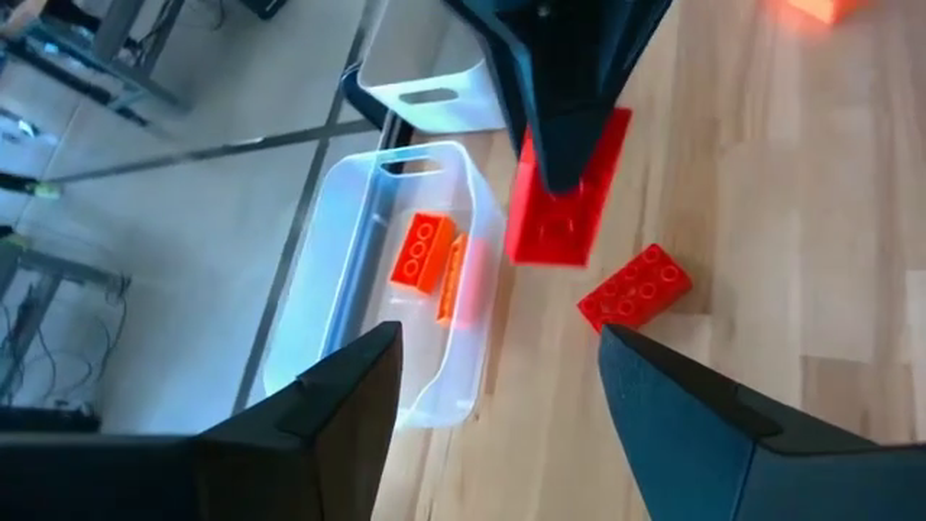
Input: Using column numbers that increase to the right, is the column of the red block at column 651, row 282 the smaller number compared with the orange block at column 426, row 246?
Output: no
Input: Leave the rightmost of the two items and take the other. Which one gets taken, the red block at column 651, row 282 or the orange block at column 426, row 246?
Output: the orange block
